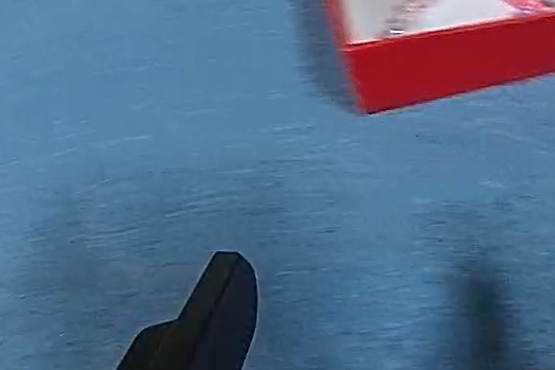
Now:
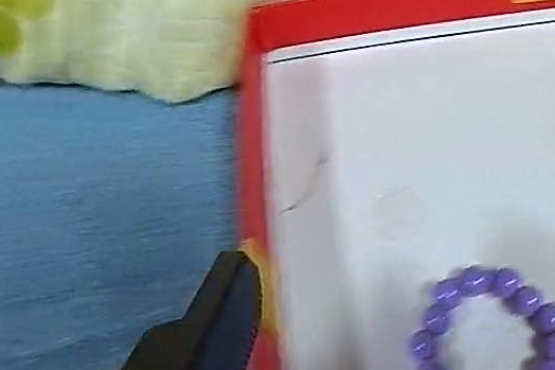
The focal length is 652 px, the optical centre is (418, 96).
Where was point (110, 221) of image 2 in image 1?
out of view
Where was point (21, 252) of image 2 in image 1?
out of view
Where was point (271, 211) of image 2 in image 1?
out of view
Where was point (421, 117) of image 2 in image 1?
out of view
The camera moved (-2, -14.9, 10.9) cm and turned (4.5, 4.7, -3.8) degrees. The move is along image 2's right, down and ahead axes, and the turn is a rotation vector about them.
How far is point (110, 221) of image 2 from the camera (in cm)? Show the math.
Match in image 1: out of view, so can't triangulate
Depth by eye ~ 22.2 cm
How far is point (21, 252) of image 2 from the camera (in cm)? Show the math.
Match in image 1: out of view, so can't triangulate
Depth by eye ~ 20.9 cm
